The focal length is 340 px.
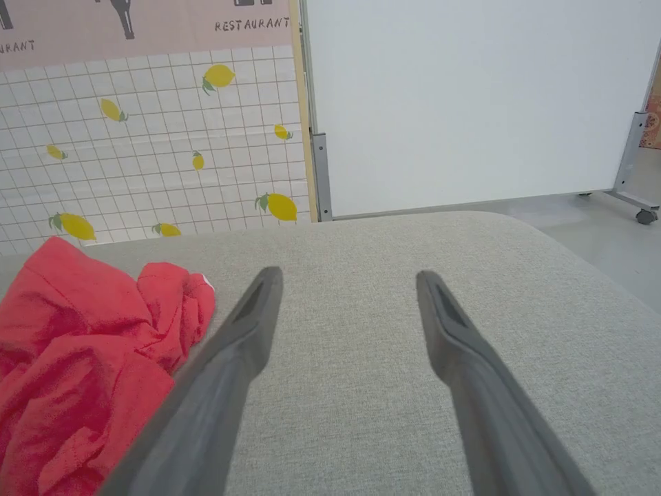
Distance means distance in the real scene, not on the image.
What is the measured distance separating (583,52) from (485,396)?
1.336 m

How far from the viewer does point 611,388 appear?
0.726 feet

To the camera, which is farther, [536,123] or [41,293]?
[536,123]

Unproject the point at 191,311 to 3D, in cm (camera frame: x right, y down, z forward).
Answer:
(-11.1, 5.1, 27.4)

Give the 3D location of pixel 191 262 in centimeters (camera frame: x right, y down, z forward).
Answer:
(-16.4, 1.8, 40.4)

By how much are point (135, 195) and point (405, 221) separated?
31.47 inches

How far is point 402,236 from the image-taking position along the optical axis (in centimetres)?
43.3

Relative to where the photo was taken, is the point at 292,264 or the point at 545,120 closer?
the point at 292,264

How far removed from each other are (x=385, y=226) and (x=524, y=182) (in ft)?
3.141

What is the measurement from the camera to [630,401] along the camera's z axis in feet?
0.695

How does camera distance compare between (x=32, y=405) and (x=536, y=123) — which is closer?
(x=32, y=405)

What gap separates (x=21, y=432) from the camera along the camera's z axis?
0.168 metres

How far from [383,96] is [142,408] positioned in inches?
39.72

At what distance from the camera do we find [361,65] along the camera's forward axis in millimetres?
955

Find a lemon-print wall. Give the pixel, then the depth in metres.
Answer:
(103, 173), 0.904 metres

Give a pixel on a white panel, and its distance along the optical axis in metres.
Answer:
[481, 97], 1.029 metres

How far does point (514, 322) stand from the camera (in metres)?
0.282

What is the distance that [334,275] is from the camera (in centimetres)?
35.7

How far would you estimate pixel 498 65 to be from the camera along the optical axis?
0.987 metres
